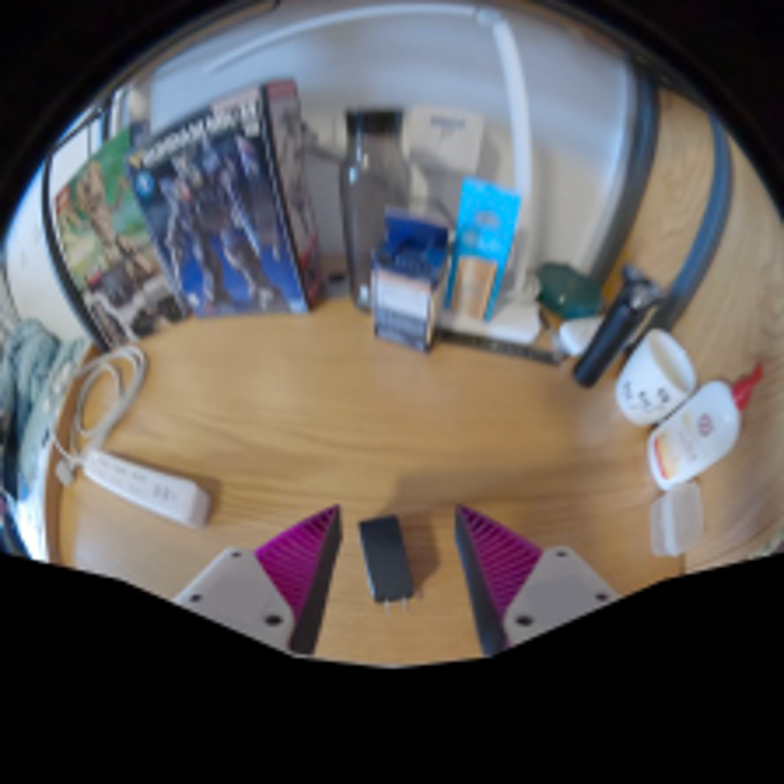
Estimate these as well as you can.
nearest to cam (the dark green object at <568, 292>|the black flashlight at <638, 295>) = the black flashlight
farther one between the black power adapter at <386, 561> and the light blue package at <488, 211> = the light blue package
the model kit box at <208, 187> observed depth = 21 cm
